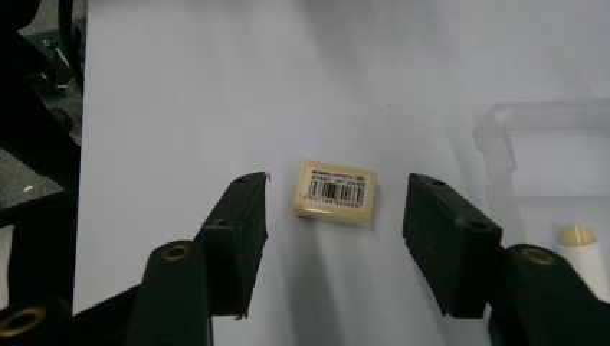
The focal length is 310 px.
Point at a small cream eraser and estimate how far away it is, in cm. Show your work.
Pixel: (335, 188)
Edges: (296, 186), (373, 199)
Size in the image = √((373 − 296)² + (199 − 186)²) = 78 px
Actual size ≈ 3.2 cm
Depth = focal length × actual size / size in the image = 310 × 3.2 / 78 = 12.7 cm
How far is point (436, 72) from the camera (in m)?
0.17
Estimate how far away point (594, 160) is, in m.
0.14
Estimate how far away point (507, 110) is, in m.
0.14
